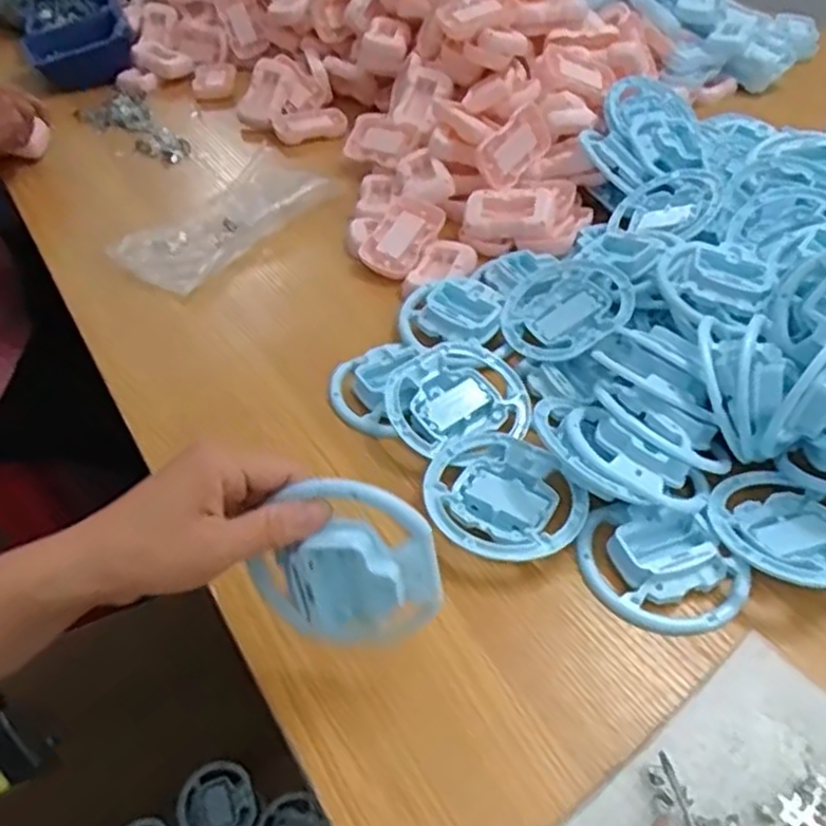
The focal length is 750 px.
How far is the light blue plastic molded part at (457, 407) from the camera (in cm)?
55.1
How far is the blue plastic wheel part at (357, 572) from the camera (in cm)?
37.0
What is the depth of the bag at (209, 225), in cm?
77.0
